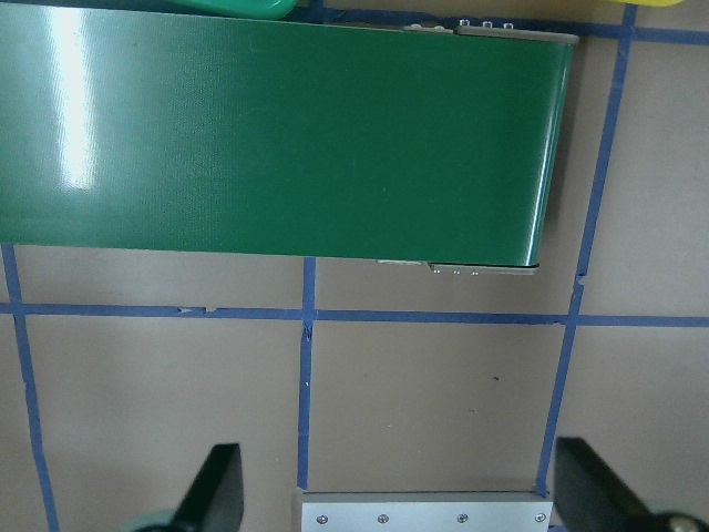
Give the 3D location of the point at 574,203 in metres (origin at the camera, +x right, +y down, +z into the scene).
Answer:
(0.183, -0.053, 0.432)

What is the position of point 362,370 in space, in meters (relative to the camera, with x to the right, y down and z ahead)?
(0.005, 0.096, 0.471)

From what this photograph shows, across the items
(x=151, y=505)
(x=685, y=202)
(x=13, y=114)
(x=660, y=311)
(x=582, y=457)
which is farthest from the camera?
(x=151, y=505)

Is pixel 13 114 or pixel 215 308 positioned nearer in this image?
pixel 13 114

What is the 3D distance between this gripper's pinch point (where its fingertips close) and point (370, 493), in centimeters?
39.3

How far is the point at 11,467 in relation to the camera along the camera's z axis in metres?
0.485

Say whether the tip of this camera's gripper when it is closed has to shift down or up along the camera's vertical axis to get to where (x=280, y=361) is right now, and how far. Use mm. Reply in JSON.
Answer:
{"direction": "down", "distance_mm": 29}

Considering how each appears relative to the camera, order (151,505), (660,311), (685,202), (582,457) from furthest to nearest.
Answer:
1. (151,505)
2. (660,311)
3. (685,202)
4. (582,457)

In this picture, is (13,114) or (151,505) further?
(151,505)

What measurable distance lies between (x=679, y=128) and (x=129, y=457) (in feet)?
1.857

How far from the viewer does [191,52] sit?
1.044 ft

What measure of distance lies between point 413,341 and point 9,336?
1.157 ft

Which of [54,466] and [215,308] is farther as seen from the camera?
[54,466]

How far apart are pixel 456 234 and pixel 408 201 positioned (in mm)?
42

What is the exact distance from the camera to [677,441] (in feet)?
1.695

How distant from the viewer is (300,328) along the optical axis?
1.494 ft

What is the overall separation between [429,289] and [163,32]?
0.917ft

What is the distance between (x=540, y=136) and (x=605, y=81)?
11.2 cm

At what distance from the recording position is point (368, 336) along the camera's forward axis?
461 millimetres

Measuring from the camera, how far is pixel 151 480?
1.631 ft

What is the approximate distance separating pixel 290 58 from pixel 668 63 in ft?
0.977

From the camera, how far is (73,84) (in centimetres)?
32.0

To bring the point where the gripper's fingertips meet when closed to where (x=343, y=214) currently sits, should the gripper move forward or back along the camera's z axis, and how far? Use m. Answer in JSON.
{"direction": "forward", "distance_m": 0.191}

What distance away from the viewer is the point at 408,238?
14.09 inches

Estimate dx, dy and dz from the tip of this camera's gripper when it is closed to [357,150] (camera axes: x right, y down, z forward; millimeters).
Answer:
(-11, -134, 180)

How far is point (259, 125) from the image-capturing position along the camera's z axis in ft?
1.092

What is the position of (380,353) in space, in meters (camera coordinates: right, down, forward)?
(0.021, 0.079, 0.467)
